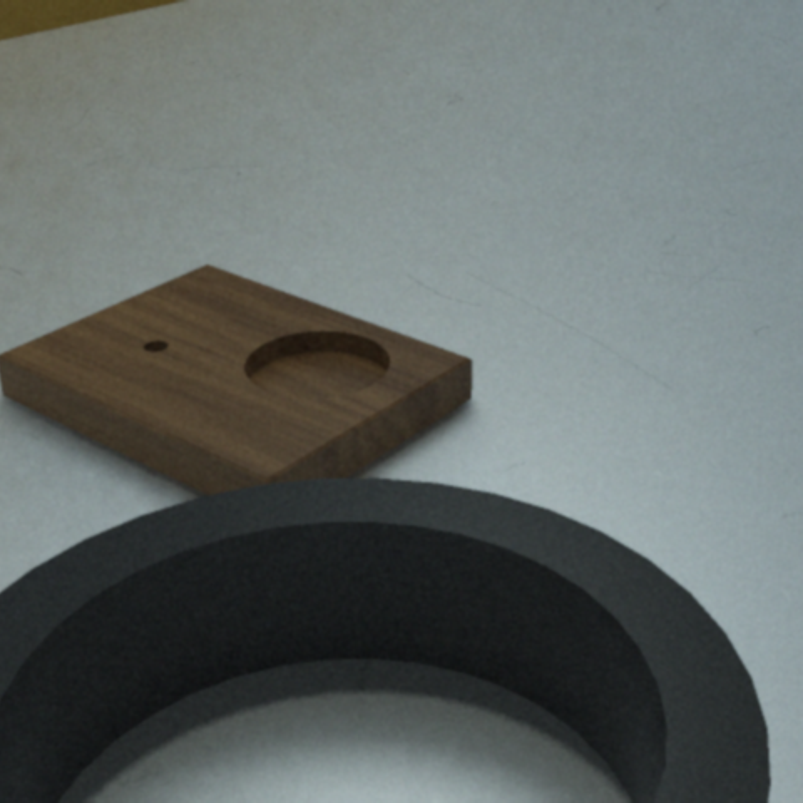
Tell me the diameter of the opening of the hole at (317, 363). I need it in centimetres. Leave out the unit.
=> 2.7
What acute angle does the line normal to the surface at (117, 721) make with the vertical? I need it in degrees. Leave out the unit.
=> 90
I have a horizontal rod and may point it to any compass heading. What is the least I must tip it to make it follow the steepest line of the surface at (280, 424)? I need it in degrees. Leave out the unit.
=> 0
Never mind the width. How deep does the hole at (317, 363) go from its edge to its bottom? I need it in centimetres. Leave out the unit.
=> 0.5
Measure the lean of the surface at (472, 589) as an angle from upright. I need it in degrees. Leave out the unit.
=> 0
